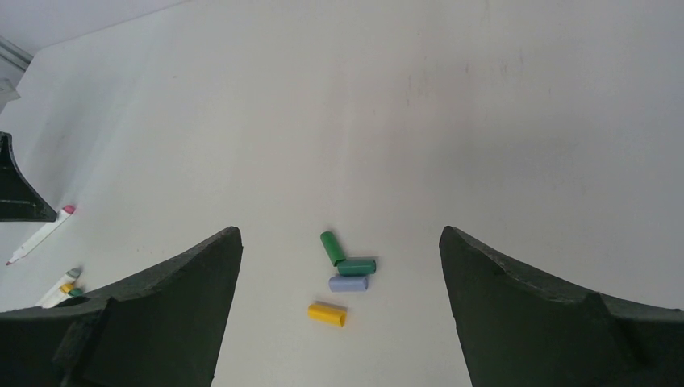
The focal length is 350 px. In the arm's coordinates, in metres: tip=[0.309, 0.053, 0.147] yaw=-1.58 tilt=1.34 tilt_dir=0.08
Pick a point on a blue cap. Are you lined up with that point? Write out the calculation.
Blue cap: pixel (343, 284)
Where the gripper would land, going straight down: (411, 286)
Gap right in the image ≈ -0.054 m
Gap up in the image ≈ 0.004 m
Image right, in the arm's axes = (cos(yaw), sin(yaw)) = (cos(-1.58), sin(-1.58)) = (-0.009, -1.000)
Image up, in the arm's axes = (-sin(yaw), cos(yaw)) = (1.000, -0.009)
Move = gap right · image right + gap up · image up = -0.054 · (-0.009, -1.000) + 0.004 · (1.000, -0.009) = (0.004, 0.054) m
New position = tip + move = (0.309, 0.053) + (0.004, 0.054) = (0.313, 0.107) m
Distance to move = √(0.004² + 0.054²) = 0.054 m
Lined up (within 0.02 m)? 0.054 ≥ 0.02, so no
